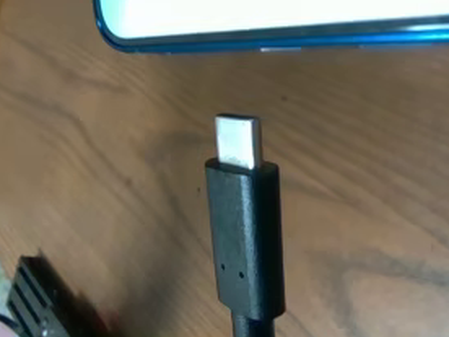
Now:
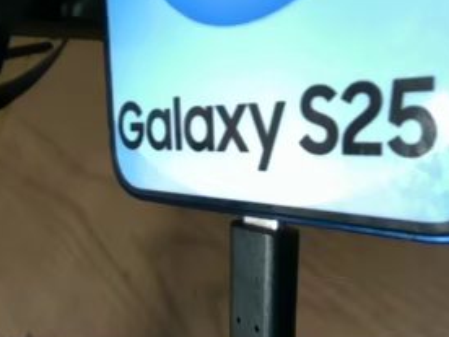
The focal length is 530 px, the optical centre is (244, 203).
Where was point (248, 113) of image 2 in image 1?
moved
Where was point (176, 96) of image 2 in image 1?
moved
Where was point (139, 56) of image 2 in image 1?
moved
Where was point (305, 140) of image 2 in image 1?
moved
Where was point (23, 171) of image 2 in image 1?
[17, 88]
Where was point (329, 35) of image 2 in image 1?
out of view
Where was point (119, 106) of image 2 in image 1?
moved
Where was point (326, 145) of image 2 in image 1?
moved
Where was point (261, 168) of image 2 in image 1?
moved
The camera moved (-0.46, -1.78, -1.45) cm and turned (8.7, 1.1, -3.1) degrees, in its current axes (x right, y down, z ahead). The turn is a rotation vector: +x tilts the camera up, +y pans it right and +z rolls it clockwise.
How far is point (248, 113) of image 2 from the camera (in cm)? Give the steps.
Match in image 1: it moved, so can't triangulate
Depth: about 7.5 cm
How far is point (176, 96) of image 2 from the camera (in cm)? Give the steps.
Match in image 1: it moved, so can't triangulate
Depth: about 8.3 cm
